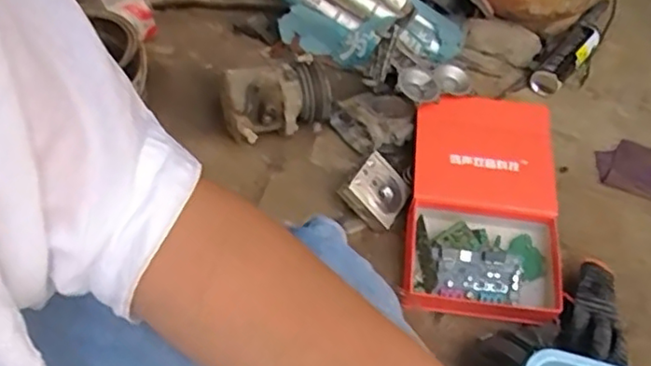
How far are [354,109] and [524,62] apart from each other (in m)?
0.40

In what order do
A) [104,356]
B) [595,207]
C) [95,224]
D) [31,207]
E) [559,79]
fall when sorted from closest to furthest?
[31,207], [95,224], [104,356], [595,207], [559,79]

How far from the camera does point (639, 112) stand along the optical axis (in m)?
1.16

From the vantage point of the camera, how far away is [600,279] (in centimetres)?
89.9

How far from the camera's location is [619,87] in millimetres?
1172

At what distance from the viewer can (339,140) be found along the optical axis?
1.07 m

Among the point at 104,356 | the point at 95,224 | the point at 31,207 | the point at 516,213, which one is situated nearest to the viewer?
the point at 31,207

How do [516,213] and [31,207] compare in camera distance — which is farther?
[516,213]

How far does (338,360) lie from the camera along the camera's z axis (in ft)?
0.91

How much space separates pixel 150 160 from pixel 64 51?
2.66 inches

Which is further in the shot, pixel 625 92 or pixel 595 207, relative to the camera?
pixel 625 92

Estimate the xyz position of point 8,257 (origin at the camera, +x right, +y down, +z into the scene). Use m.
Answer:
(-0.148, 0.035, 0.300)

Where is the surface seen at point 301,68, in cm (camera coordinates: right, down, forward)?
(-3.8, -18.3, 102.8)

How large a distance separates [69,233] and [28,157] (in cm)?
5.2

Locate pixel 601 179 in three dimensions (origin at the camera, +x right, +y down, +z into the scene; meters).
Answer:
(0.463, -0.005, 1.076)

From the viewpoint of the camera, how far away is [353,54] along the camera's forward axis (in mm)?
1119

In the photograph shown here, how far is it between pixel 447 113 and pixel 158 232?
0.74m

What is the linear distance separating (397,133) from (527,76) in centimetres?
34.2

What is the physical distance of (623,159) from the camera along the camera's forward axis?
3.591 ft

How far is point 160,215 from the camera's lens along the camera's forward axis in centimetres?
32.9

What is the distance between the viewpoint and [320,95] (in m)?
1.03

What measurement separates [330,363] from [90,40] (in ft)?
0.63

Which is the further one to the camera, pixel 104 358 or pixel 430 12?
pixel 430 12
